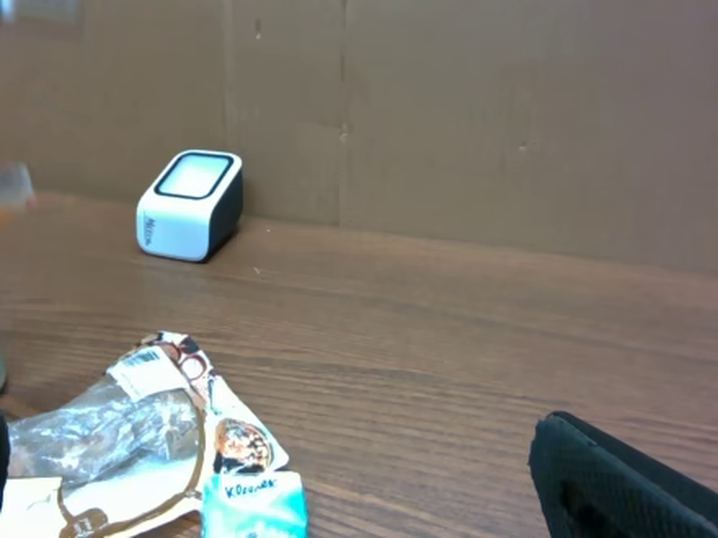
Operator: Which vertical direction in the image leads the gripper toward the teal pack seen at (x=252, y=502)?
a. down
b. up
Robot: a.
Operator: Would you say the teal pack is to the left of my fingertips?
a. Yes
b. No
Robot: a.
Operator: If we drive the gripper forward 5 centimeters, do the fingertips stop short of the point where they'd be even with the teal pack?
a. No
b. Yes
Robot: b.
